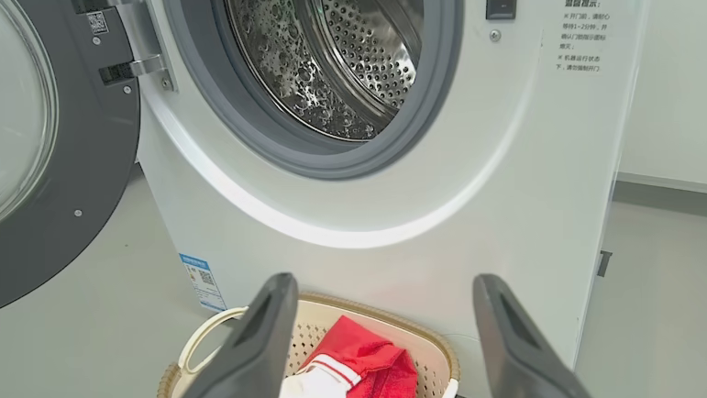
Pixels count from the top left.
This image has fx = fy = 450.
36 centimetres — is the spot at (147, 382) closer than that to the camera?
Answer: Nope
Checking: how far is the spot at (316, 204) from my camera right now?
Answer: 54.9 centimetres
Range to the spot at (258, 232)?
Answer: 59.7 centimetres
Let me know whether the spot at (576, 29) is farther from the camera than 80 centimetres.
Answer: Nope
How far is the spot at (674, 138) from me, looking through this camera?
Answer: 90.9 centimetres
